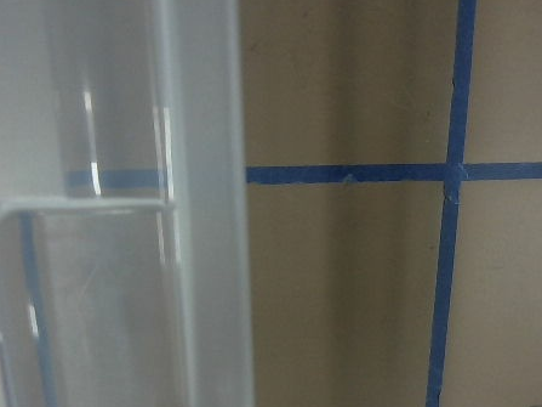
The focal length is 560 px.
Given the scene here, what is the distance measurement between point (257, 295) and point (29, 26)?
0.18 metres

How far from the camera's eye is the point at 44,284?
317 millimetres

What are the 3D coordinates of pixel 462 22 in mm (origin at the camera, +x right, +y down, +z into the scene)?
(102, -97, 298)

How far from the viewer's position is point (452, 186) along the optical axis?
0.32 metres

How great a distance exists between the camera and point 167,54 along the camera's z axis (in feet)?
0.95

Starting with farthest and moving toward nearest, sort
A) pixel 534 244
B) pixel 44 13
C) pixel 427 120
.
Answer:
1. pixel 534 244
2. pixel 427 120
3. pixel 44 13

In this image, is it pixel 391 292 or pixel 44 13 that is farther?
pixel 391 292

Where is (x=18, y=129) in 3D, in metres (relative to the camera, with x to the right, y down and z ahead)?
(-0.127, -0.037, 0.295)

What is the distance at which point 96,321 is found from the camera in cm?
32.5

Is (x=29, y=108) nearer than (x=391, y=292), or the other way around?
(x=29, y=108)

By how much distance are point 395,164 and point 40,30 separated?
19.4 centimetres

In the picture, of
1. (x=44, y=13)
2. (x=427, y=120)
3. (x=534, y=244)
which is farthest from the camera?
(x=534, y=244)

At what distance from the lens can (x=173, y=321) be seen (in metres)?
0.33

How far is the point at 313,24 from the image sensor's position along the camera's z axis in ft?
0.96

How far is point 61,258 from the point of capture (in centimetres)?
31.4

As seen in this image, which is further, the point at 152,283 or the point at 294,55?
the point at 152,283

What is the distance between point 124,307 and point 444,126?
0.680 ft

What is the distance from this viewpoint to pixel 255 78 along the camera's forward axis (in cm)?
29.7

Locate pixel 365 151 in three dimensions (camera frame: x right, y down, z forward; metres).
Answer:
(0.053, -0.029, 0.312)

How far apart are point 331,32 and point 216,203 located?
0.11m

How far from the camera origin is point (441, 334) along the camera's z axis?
0.35 metres

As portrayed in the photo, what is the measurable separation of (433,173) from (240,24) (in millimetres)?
133

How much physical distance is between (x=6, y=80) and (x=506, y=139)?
0.876 feet
